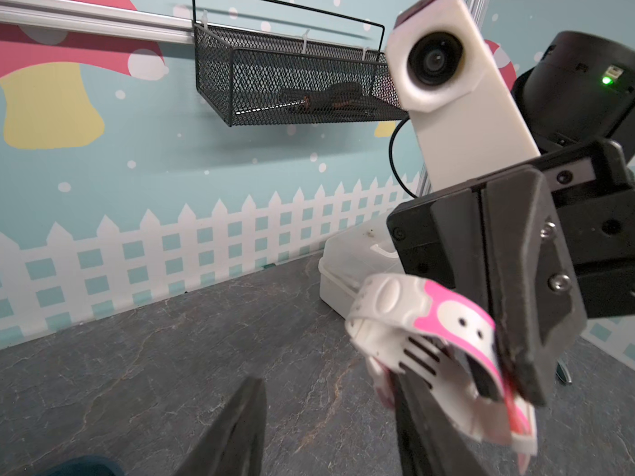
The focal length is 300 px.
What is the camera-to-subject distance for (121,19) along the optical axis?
1.242 feet

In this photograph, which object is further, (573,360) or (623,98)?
(573,360)

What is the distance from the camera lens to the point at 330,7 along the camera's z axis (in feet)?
1.764

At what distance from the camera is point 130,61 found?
0.421 meters

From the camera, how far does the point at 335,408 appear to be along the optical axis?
43.9cm

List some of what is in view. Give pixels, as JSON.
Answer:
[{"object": "watch", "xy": [441, 329]}]

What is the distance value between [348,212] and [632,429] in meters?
0.632

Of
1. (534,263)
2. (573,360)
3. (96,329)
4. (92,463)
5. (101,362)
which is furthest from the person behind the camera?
(573,360)

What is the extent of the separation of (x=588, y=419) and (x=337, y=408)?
0.388 m

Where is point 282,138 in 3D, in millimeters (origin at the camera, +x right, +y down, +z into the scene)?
(-69, -192, 611)

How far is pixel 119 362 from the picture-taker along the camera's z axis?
46.2 cm

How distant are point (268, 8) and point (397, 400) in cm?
56.0

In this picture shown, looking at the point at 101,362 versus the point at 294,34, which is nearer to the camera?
the point at 101,362

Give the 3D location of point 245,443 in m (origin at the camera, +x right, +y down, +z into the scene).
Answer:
(-0.018, 0.047, 0.078)

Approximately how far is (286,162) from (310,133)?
7.7cm

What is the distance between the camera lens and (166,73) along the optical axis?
451 millimetres

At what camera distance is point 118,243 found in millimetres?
522

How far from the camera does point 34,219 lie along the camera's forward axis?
0.444 m
